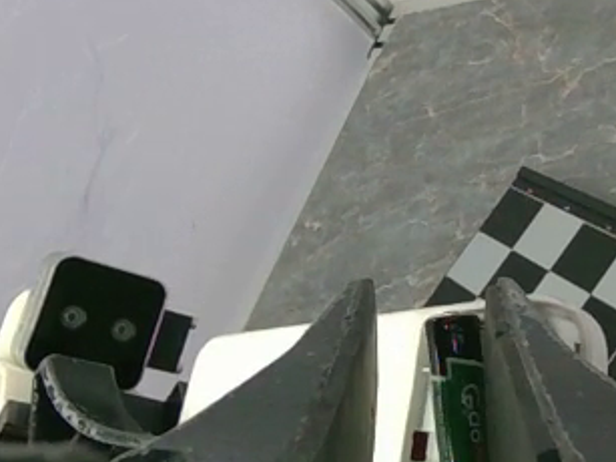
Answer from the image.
[request] Depth to the remote seen at <404, 456>, please.
[reply] 16 centimeters
[request] How much more distant from the viewpoint is the spot at <19, 248> than the spot at <233, 344>?
[reply] 48 centimeters
[request] Which of the spot at <546, 57> and the black-and-white chessboard seen at <598, 266> is at the front, depth-wise?
[reply] The black-and-white chessboard seen at <598, 266>
[request] Checking: how far is the spot at <442, 266> from my camera right now?
[reply] 61 centimeters
